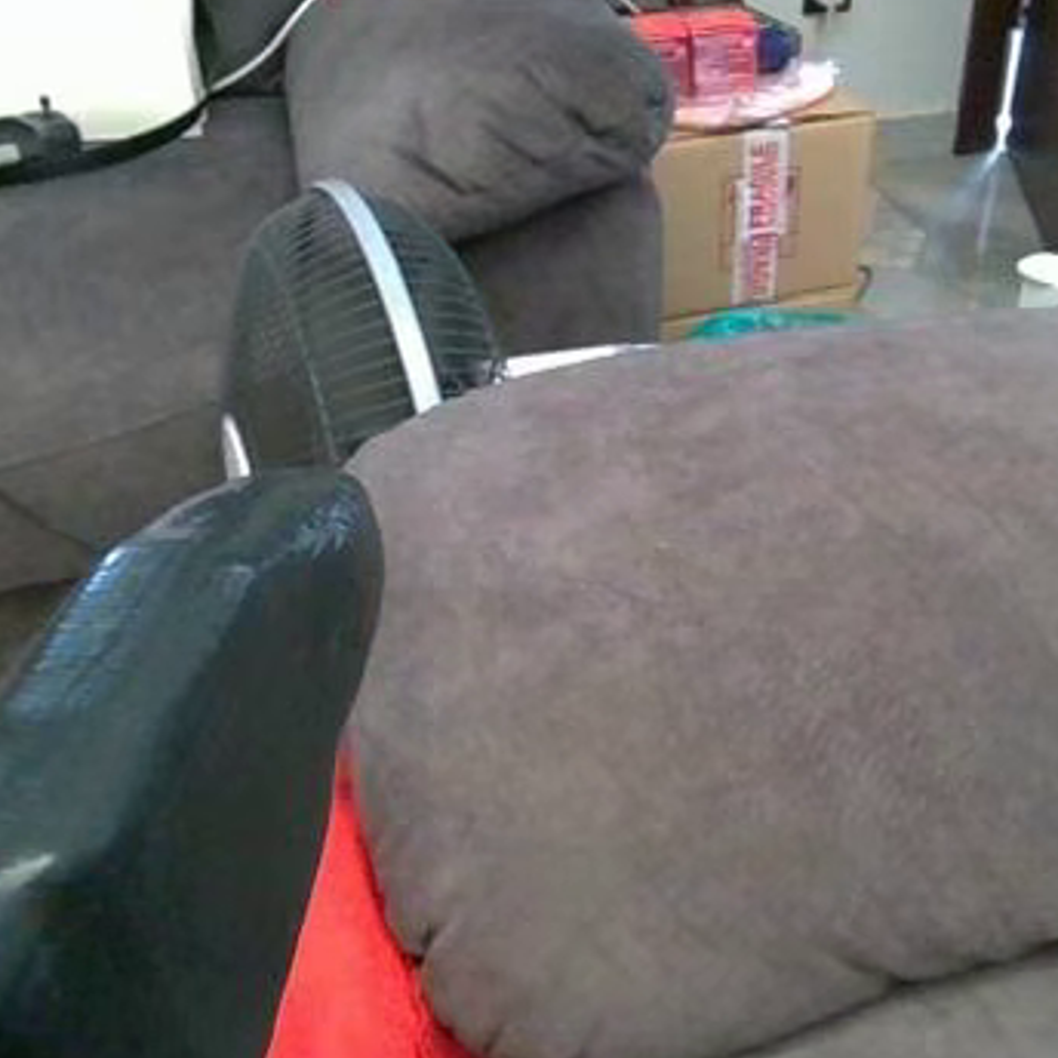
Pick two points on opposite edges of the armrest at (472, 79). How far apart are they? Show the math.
Actual size: about 26.5 cm
Opposite edges: (295, 149), (622, 21)
Size in pixels = sqrt((622 - 295)^2 + (149 - 21)^2) = 351 px
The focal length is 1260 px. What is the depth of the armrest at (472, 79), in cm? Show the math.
Depth = focal length * actual size / size in pixels = 1260 * 26.5 / 351 = 95.1 cm
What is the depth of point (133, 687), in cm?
6.4
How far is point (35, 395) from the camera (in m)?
0.902
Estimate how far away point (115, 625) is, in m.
0.069
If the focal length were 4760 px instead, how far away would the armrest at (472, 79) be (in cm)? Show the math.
Depth = focal length * actual size / size in pixels = 4760 * 26.5 / 351 = 359.4 cm
